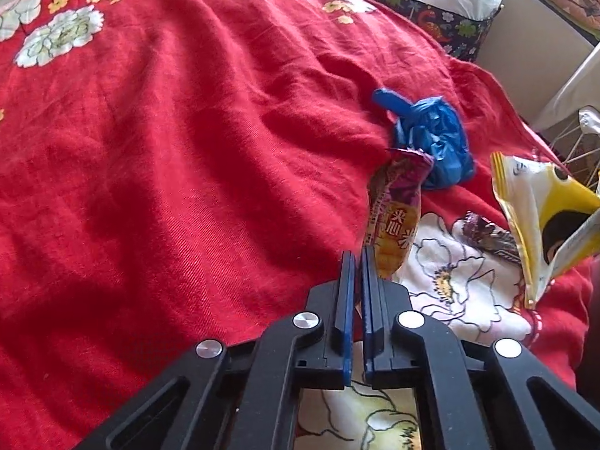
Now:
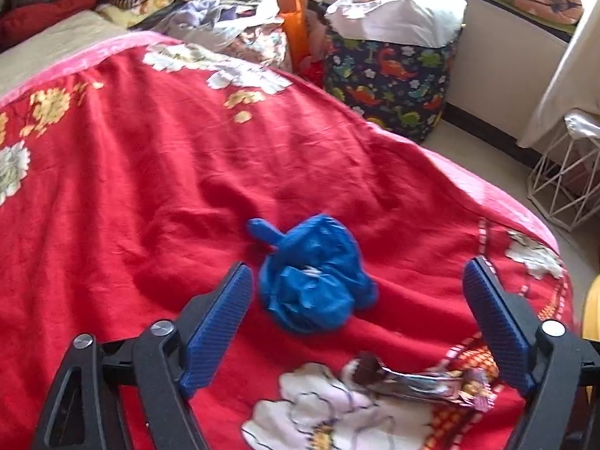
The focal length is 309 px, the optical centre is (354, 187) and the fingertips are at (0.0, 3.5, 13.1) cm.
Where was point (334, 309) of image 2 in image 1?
[453, 168]
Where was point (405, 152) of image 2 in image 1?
[485, 78]
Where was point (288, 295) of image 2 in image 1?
[423, 146]
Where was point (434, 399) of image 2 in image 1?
[521, 261]
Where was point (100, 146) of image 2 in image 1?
[204, 9]
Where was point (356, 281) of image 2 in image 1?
[463, 154]
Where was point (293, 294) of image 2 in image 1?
[427, 146]
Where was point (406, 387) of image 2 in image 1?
[505, 244]
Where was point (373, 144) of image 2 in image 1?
[455, 69]
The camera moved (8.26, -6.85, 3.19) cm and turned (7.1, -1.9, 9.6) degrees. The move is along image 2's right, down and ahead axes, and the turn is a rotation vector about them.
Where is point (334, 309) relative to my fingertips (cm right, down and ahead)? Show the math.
In image 1: (453, 168)
Lens distortion: small
Without the rotation = (453, 168) rotated by (-7.1, 1.9, -9.6) degrees = (463, 189)
Parallax in x = 463 - 334 = 129 px
Pixels from centre = 463 - 354 = 109 px
Depth = (focal length * move right - pixels from centre * move ahead) / parallax = (309 * 8.26 - 109 * 3.19) / 129 = (2552.34 - 347.71) / 129 = 2204.63 / 129 = 17.1 cm
Right of the camera ≈ -1.2 cm
Down from the camera ≈ 7.1 cm
From the fingertips = (right, down, depth) - fingertips = (-1.2, 7.1, 17.1) - (0.0, 3.5, 13.1) = (-1.2, 3.6, 4.0) cm
If I closed now, would that point be between the fingertips? no
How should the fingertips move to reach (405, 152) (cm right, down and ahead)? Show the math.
In image 1: (485, 78)
Lens distortion: too large to triangulate
Depth by eye ≈ 25.9 cm
Right of the camera = (x - centre x) * depth / focal length = (405 - 354) * 25.9 / 309 = 4.3 cm
Down from the camera = (y - centre y) * depth / focal length = (152 - 187) * 25.9 / 309 = -2.9 cm
From the fingertips = (right, down, depth) - fingertips = (4.3, -2.9, 25.9) - (0.0, 3.5, 13.1) = (4.3, -6.4, 12.8) cm
If I closed now, would that point be between the fingertips? no
